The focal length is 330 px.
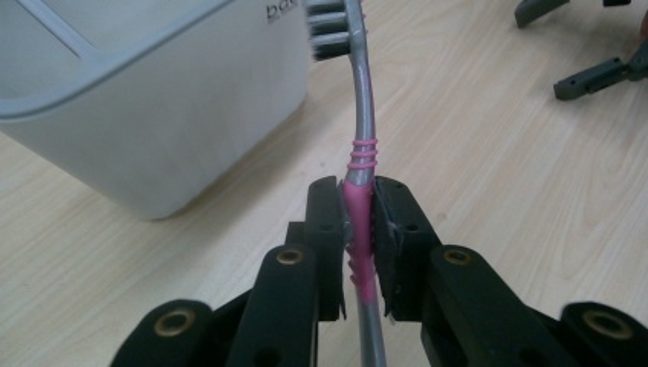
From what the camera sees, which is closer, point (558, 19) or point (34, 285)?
point (34, 285)

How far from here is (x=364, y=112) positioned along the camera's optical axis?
9.7 cm

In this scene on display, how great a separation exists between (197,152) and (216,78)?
45 mm

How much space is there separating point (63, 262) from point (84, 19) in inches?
5.15

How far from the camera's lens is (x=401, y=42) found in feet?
0.914

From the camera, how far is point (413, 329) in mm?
186

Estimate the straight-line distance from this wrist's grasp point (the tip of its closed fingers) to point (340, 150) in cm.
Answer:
12.1

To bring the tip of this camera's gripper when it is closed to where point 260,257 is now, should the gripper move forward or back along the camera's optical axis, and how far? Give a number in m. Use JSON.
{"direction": "forward", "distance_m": 0.083}

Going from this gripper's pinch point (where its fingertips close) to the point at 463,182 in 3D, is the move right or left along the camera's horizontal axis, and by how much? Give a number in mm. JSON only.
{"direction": "right", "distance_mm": 86}

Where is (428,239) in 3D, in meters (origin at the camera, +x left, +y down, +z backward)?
(-0.024, 0.013, -0.077)

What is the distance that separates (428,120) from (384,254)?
7.19 inches

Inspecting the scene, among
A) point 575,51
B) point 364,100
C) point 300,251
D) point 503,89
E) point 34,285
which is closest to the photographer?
point 300,251

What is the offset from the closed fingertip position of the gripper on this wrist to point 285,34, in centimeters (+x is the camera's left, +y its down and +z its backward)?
(2.9, -8.3, -5.3)

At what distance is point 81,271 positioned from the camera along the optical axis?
18.5cm

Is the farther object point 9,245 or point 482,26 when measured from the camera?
point 482,26

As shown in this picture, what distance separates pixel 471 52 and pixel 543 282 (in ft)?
0.618

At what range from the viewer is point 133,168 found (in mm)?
147

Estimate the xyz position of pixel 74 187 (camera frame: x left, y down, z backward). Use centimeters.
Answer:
(15.6, 0.2, -20.5)

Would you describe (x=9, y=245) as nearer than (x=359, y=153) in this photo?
No

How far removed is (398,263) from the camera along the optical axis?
0.255ft

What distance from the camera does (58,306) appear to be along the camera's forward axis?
6.97 inches

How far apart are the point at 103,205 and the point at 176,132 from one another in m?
0.093

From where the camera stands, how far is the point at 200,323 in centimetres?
5.6

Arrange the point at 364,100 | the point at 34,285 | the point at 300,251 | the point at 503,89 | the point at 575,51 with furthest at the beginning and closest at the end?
the point at 575,51
the point at 503,89
the point at 34,285
the point at 364,100
the point at 300,251

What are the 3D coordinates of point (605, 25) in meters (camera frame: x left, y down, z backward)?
(-0.264, -0.148, -0.309)

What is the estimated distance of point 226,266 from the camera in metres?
0.193

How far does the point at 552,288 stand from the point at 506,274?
0.029 metres
